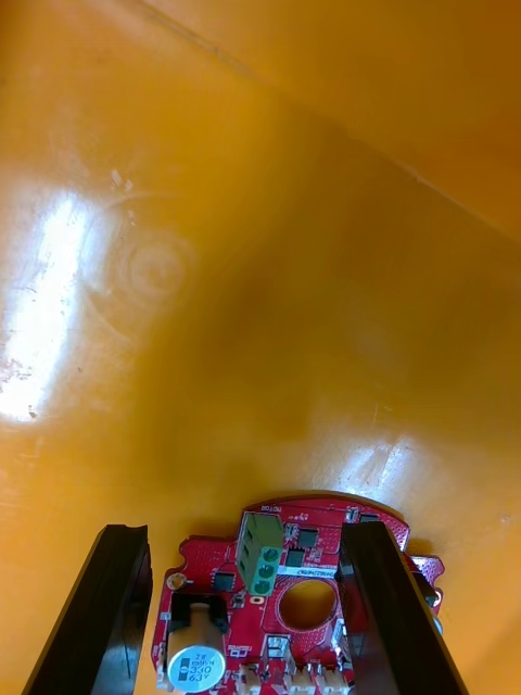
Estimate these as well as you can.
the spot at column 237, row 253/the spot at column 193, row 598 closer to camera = The spot at column 237, row 253
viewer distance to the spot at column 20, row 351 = 10.4 cm
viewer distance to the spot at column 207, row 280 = 10.3 cm
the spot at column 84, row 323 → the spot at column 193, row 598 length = 8.9 cm
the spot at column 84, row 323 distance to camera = 10.3 cm
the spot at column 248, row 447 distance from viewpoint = 12.0 cm
